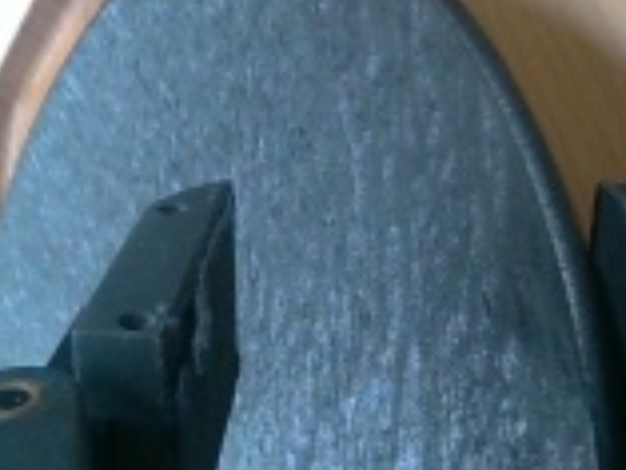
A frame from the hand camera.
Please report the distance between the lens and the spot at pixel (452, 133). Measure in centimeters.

10.6 centimeters

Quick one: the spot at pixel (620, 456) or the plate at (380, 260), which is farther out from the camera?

the plate at (380, 260)

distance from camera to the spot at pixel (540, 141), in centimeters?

9.3 centimeters

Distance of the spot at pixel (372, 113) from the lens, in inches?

4.9 inches

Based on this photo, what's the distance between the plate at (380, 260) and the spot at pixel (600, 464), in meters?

0.056 meters

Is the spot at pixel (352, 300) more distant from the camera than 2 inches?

yes

